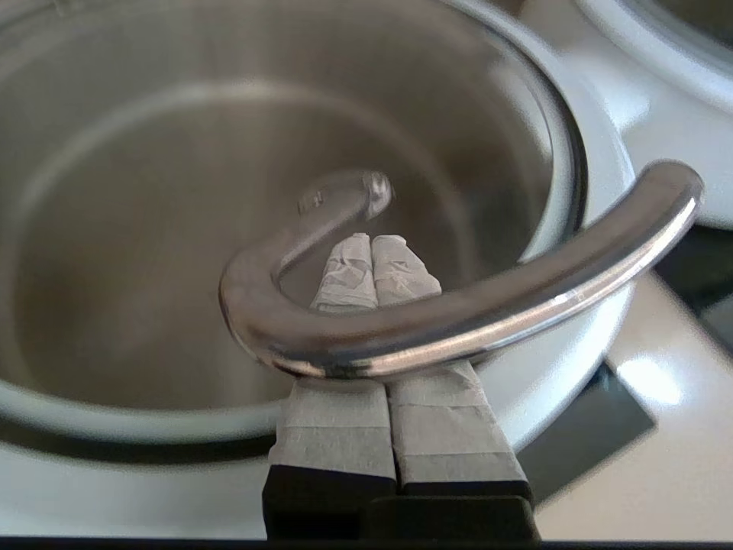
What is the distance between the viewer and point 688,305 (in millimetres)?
401

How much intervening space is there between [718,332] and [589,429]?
13.9 cm

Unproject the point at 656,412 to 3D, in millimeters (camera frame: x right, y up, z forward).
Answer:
(201, -97, 363)

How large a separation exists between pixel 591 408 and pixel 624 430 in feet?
0.081

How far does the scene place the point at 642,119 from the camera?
371 mm

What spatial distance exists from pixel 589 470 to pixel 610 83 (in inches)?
10.48

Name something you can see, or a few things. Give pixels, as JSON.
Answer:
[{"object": "arched steel handle", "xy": [450, 321]}]

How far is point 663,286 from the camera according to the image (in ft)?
1.348

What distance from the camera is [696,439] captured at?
0.359m

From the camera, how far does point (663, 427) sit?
0.359 metres

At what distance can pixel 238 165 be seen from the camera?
12.91 inches

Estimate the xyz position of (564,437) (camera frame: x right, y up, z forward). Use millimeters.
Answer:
(130, -107, 338)

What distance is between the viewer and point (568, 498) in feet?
1.070

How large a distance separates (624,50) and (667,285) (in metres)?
0.181

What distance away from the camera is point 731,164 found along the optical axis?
36.8 cm
